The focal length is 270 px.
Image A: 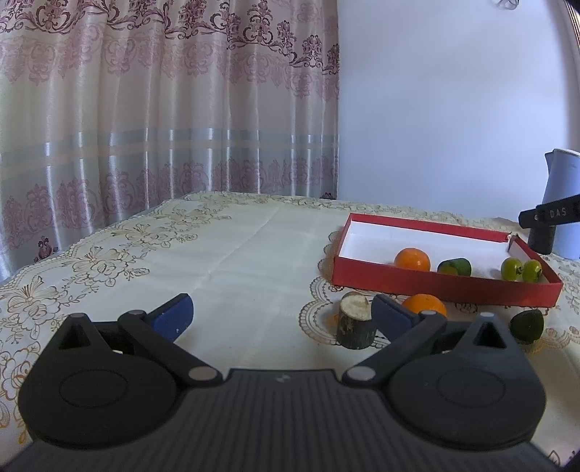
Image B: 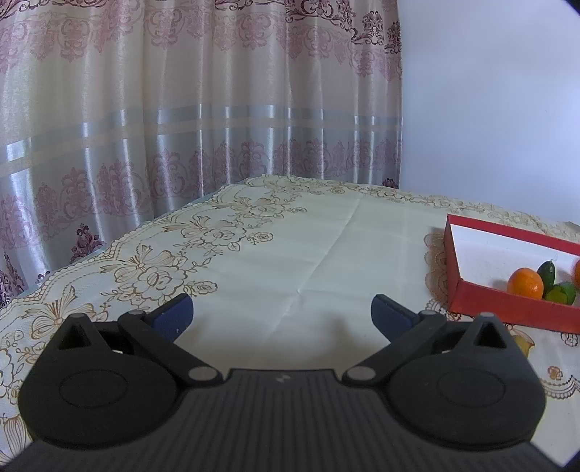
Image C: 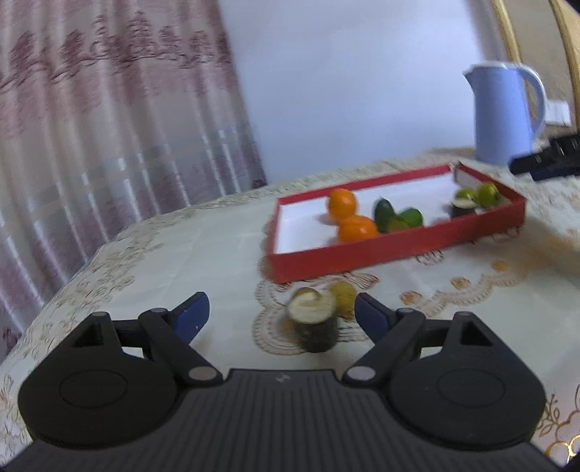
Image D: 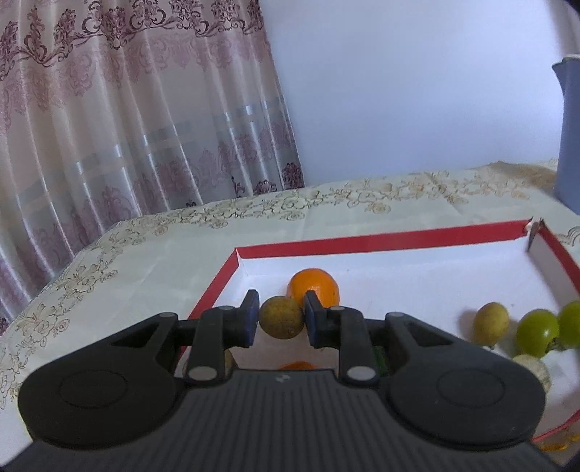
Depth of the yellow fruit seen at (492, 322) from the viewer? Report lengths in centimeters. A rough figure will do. 13 cm or so.
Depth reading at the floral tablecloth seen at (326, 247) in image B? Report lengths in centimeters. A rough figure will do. It's about 32 cm away.
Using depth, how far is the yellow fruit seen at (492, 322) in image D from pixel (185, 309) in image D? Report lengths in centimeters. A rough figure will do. Just about 27 cm.
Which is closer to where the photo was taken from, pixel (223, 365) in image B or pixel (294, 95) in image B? Pixel (223, 365) in image B, it seems.
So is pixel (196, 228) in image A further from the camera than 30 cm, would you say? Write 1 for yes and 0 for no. 1
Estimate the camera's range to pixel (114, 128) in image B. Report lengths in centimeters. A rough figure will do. That's 48 cm.
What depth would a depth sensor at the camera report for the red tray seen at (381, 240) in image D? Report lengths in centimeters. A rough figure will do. About 23 cm.
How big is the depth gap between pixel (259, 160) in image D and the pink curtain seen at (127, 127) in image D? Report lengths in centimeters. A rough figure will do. About 43 cm.
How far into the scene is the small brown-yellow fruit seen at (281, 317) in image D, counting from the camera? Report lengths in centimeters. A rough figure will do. It's roughly 12 cm from the lens.
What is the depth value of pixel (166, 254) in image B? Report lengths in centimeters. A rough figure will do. Looks like 30 cm.
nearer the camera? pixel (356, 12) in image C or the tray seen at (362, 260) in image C The tray seen at (362, 260) in image C is closer.
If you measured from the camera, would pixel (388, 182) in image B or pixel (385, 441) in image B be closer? Pixel (385, 441) in image B is closer to the camera.
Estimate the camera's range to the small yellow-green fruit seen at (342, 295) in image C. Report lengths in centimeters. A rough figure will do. Around 20 cm.
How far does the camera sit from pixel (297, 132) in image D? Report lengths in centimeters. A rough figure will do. 112 cm, roughly.
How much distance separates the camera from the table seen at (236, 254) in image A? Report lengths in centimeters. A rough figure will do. About 36 cm from the camera.
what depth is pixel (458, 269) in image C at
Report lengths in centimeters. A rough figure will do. I'd say 21 cm.
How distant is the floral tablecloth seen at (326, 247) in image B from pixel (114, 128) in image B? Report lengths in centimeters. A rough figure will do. I get 52 cm.
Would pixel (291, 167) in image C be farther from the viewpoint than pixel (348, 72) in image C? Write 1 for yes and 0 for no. 1
